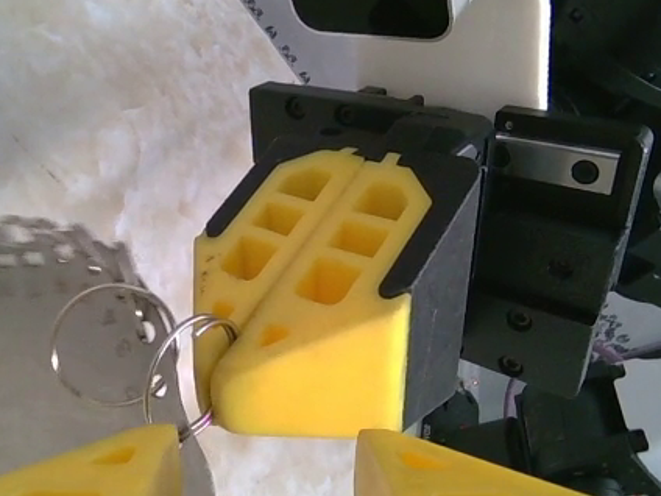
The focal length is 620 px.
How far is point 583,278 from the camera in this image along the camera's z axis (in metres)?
0.153

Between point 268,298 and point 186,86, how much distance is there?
13.25 inches

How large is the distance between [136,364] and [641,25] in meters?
0.247

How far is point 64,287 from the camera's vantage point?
277 mm

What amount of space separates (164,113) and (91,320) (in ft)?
0.531

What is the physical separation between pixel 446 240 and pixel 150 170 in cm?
27.0

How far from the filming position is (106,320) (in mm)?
290

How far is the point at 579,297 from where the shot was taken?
0.156 metres

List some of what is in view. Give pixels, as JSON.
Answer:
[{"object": "keyring", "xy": [156, 368]}]

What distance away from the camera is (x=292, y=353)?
10.9cm

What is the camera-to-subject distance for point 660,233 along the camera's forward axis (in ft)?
0.701

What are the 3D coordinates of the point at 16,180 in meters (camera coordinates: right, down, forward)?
(-0.149, -0.032, 0.276)

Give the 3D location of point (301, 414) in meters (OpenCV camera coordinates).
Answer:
(-0.006, 0.031, 0.116)

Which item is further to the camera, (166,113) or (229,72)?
(229,72)

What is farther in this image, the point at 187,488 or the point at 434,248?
the point at 187,488

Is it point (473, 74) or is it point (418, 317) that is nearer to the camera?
point (418, 317)

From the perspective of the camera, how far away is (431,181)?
133 mm

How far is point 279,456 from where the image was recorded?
1.159ft
